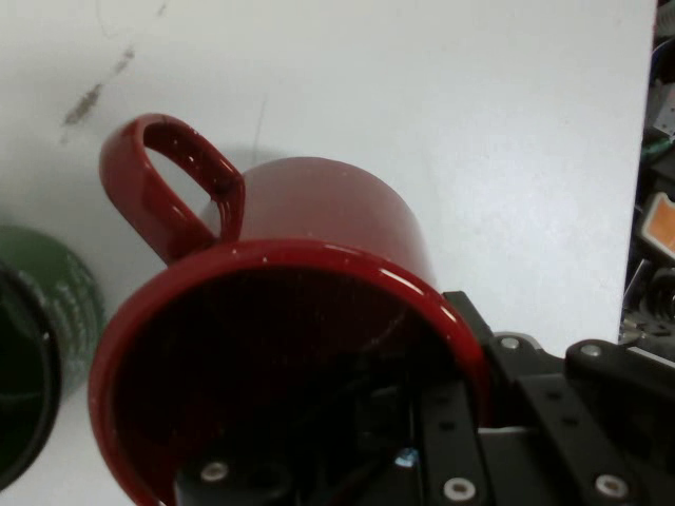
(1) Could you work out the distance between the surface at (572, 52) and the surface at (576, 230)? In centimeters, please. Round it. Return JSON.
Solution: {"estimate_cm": 8}
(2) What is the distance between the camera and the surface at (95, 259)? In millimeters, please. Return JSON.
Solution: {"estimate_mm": 273}
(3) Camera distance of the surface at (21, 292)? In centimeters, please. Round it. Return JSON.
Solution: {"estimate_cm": 20}
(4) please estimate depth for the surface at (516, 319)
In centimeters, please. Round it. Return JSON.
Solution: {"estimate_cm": 29}
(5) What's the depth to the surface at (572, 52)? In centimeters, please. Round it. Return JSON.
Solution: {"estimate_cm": 28}
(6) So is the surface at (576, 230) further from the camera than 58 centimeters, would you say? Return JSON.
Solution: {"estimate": false}
